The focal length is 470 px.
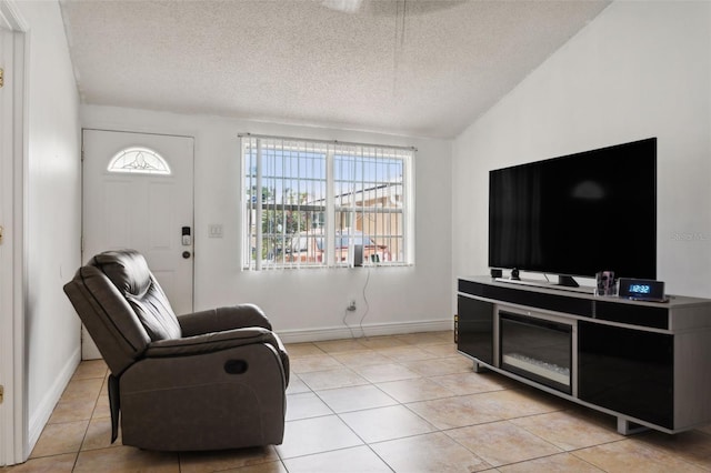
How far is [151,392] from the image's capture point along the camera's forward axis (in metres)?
2.17

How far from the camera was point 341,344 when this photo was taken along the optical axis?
4.67 meters

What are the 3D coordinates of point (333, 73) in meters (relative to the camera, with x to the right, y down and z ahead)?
(-0.18, -1.38, 4.00)

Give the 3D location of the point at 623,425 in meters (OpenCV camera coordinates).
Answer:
(1.46, 1.03, 2.56)

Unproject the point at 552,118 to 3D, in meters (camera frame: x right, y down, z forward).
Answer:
(1.69, -1.02, 4.05)

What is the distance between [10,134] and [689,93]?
380 cm

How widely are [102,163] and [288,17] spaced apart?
2.09 metres

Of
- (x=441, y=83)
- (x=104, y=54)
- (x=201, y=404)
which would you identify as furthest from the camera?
(x=441, y=83)

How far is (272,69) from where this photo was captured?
388cm

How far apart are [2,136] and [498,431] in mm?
2905

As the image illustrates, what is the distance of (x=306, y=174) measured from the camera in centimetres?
477

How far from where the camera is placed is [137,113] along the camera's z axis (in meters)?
4.22

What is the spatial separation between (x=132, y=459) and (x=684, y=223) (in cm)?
343

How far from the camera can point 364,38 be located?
11.8 ft

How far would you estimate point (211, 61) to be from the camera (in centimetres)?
371

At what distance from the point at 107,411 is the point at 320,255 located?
95.7 inches

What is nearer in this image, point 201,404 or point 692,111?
point 201,404

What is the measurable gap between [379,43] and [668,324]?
8.95 feet

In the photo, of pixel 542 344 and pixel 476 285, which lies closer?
pixel 542 344

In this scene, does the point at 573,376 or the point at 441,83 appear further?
the point at 441,83

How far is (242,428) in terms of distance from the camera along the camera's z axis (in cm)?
224

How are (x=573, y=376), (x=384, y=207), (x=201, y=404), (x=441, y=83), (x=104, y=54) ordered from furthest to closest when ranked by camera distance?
(x=384, y=207)
(x=441, y=83)
(x=104, y=54)
(x=573, y=376)
(x=201, y=404)

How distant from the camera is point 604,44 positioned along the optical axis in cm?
355
